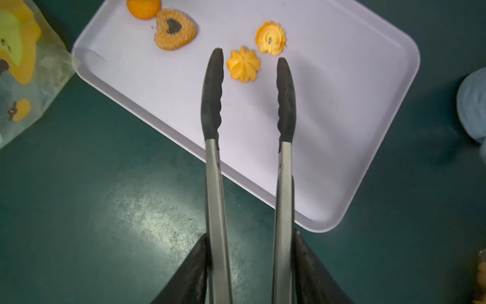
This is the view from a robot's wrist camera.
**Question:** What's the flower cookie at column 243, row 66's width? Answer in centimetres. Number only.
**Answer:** 3.9

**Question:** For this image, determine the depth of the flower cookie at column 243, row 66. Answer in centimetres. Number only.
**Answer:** 22.1

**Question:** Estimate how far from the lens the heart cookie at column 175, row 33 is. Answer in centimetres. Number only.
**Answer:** 22.8

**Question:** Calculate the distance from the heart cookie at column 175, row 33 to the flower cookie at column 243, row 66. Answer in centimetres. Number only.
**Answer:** 10.3

